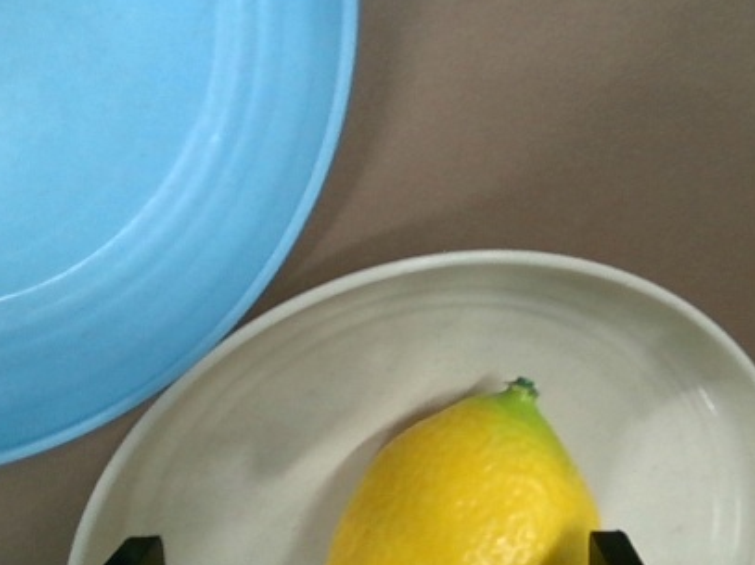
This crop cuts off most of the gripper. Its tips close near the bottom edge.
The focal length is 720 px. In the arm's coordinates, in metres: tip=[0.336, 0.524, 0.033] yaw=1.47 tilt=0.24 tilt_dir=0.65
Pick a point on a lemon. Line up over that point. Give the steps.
Lemon: pixel (460, 564)
Where the gripper would land: (380, 543)
Error right in the image ≈ 0.014 m
Error up in the image ≈ 0.008 m (as if seen from straight overhead; perspective puts the point's pixel below the landing spot)
Image right, in the arm's axes = (cos(yaw), sin(yaw)) = (cos(1.47), sin(1.47)) = (0.101, 0.995)
Image up, in the arm's axes = (-sin(yaw), cos(yaw)) = (-0.995, 0.101)
Move = error right × image right + error up × image up = 0.014 × (0.101, 0.995) + 0.008 × (-0.995, 0.101) = (-0.007, 0.015) m
Goal = tip + move = (0.336, 0.524) + (-0.007, 0.015) = (0.329, 0.539) m
Distance to move = √((-0.007)² + 0.015²) = 0.017 m
Lined up before moving (within 0.02 m)? 0.017 < 0.02, so yes
